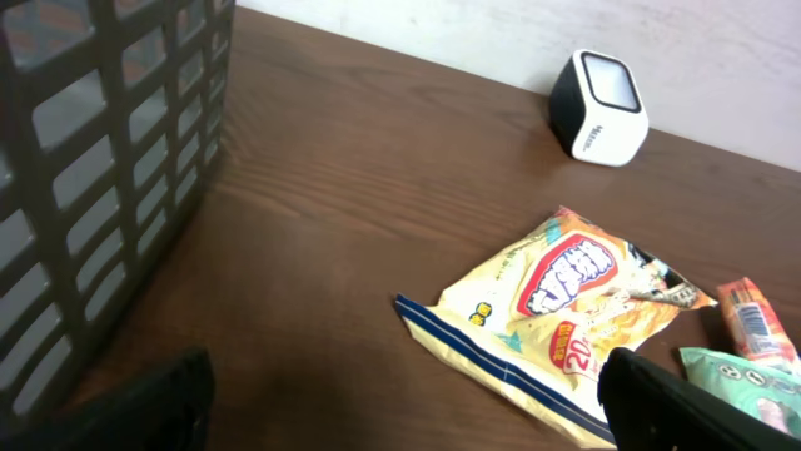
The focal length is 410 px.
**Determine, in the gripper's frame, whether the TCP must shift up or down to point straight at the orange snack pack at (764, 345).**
down

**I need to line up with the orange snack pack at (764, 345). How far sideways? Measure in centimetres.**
25.5 centimetres right

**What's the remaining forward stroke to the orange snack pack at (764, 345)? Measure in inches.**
5.8 inches

